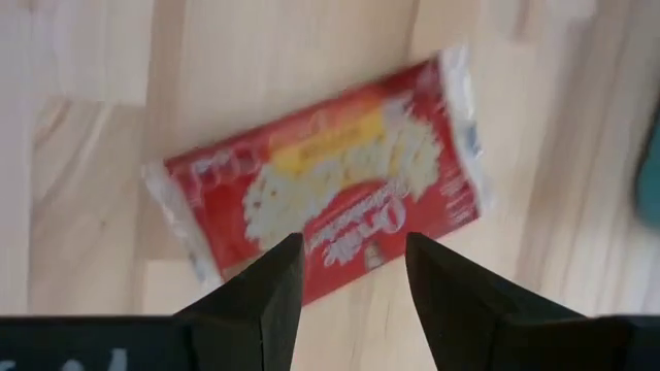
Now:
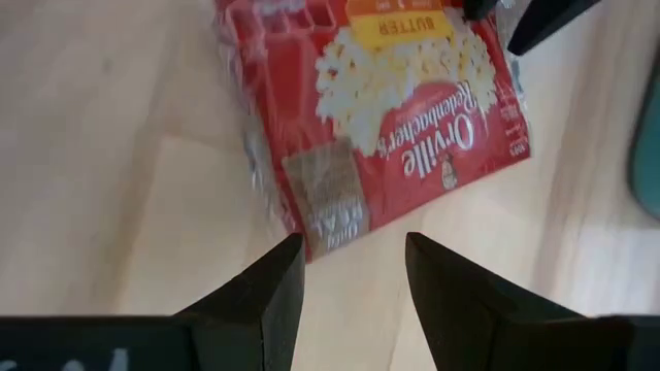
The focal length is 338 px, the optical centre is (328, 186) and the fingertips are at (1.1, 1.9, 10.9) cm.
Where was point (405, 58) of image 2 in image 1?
[326, 172]
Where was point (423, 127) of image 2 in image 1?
[343, 225]
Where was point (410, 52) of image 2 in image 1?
[332, 165]
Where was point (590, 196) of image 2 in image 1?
[584, 209]
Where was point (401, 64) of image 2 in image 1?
[322, 178]
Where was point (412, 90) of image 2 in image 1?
[332, 197]
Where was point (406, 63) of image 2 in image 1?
[327, 176]
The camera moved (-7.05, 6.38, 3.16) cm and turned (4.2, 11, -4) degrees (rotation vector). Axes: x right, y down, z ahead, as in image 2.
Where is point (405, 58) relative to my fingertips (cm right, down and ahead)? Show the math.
Match in image 1: (326, 172)
Lens distortion: small
With the camera's turn undone = (326, 172) rotated by (-4.2, -11, 4) degrees = (260, 194)
Disparity in x = 260 - 405 = -145 px
Pixels from centre = 260 - 328 = -68 px
Depth = (focal length · move right - pixels from centre · move ahead) / disparity = (338 · (-7.05) - (-68) · 3.16) / (-145) = (-2382.9 - (-214.88)) / (-145) = -2168.02 / (-145) = 15.0 cm
Right of the camera = (x - centre x) · depth / focal length = (405 - 328) · 15.0 / 338 = 3.4 cm
Down from the camera = (y - centre y) · depth / focal length = (58 - 186) · 15.0 / 338 = -5.7 cm
From the fingertips = (right, down, depth) - fingertips = (3.4, -5.7, 15.0) - (1.1, 1.9, 10.9) = (2.3, -7.6, 4.1) cm
If I closed now, would that point be between the fingertips? no
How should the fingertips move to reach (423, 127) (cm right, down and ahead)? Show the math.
Match in image 1: (343, 225)
Lens distortion: small
With the camera's turn undone = (343, 225) rotated by (-4.2, -11, 4) degrees = (274, 250)
Disparity in x = 274 - 423 = -149 px
Pixels from centre = 274 - 328 = -54 px
Depth = (focal length · move right - pixels from centre · move ahead) / disparity = (338 · (-7.05) - (-54) · 3.16) / (-149) = (-2382.9 - (-170.64)) / (-149) = -2212.26 / (-149) = 14.8 cm
Right of the camera = (x - centre x) · depth / focal length = (423 - 328) · 14.8 / 338 = 4.2 cm
Down from the camera = (y - centre y) · depth / focal length = (127 - 186) · 14.8 / 338 = -2.6 cm
From the fingertips = (right, down, depth) - fingertips = (4.2, -2.6, 14.8) - (1.1, 1.9, 10.9) = (3.1, -4.5, 3.9) cm
If I closed now, would that point be between the fingertips? no
